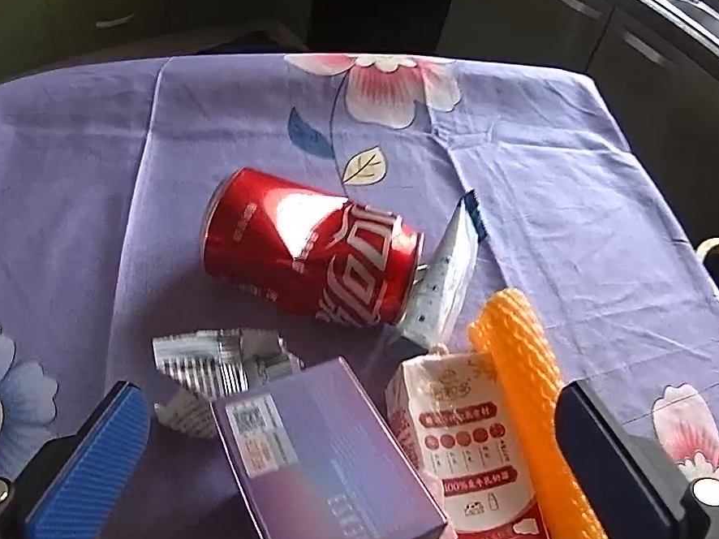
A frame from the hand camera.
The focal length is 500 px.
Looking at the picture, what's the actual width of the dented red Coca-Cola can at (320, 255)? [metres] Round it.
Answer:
0.07 m
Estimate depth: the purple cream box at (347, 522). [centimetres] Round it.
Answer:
13 cm
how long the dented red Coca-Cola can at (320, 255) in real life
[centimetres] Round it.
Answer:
11 cm
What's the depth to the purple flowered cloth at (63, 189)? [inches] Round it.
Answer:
12 in
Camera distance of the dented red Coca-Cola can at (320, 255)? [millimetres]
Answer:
239 mm
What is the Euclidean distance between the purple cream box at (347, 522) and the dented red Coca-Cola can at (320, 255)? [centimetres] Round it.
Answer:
13 cm
